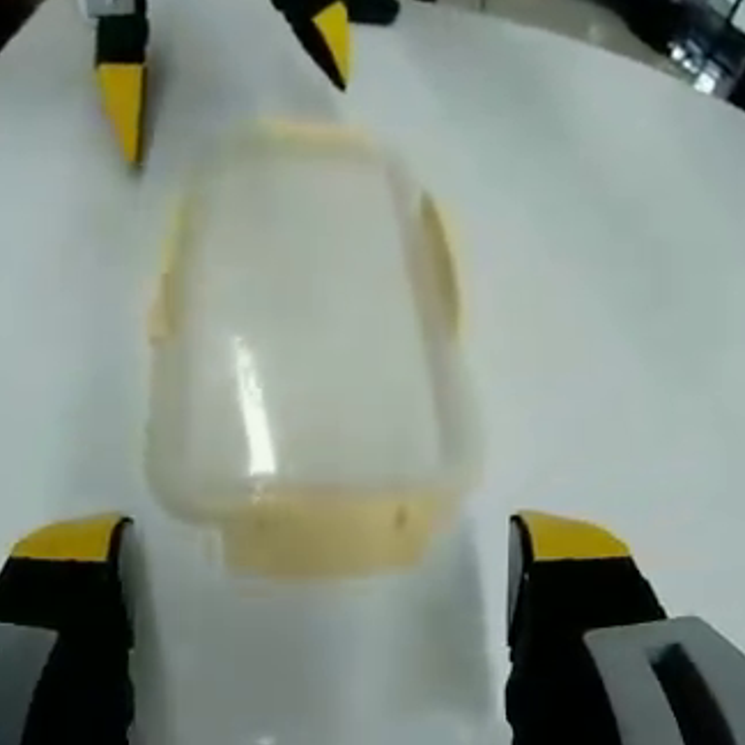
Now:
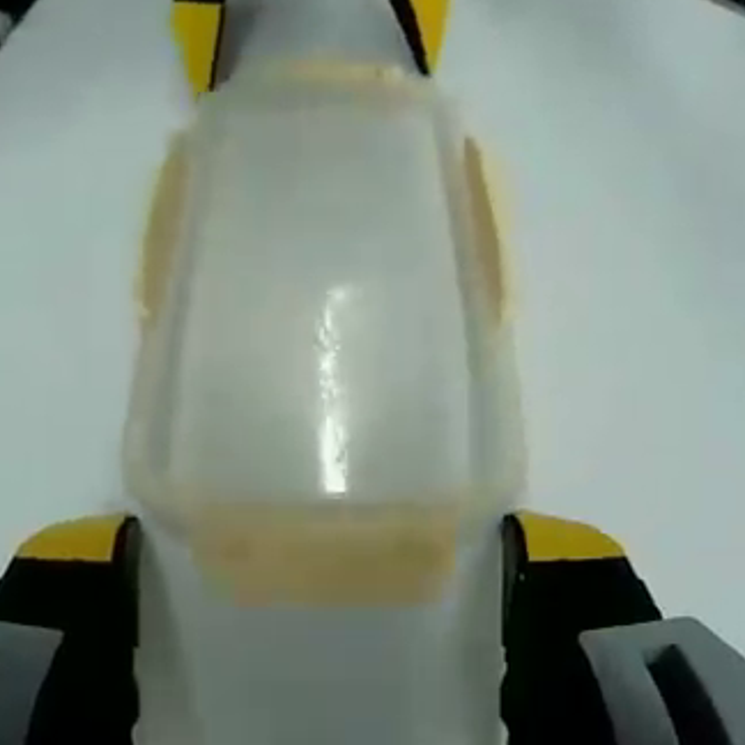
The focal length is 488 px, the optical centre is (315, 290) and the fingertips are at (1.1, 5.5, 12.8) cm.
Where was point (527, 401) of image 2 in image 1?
[481, 404]
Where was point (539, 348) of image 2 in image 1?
[488, 362]
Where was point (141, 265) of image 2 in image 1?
[159, 295]
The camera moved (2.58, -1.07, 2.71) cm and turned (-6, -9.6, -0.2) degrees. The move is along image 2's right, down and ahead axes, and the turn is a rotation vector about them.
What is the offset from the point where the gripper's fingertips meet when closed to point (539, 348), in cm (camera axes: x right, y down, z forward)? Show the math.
In image 1: (488, 362)
Lens distortion: too large to triangulate
Estimated depth ≈ 14.7 cm
Right of the camera ≈ 7.3 cm
Down from the camera ≈ 1.9 cm
From the fingertips = (right, down, depth) − fingertips = (7.3, 1.9, 14.7) − (1.1, 5.5, 12.8) = (6.2, -3.6, 1.9) cm
If I closed now, would that point be between the fingertips? no
